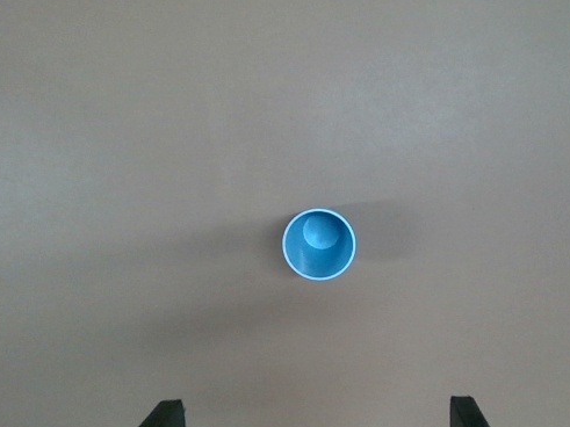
Determine how far the end effector tips are from the light-blue cup. No need to be exact.
The gap from the gripper tips to the light-blue cup is around 42 centimeters.
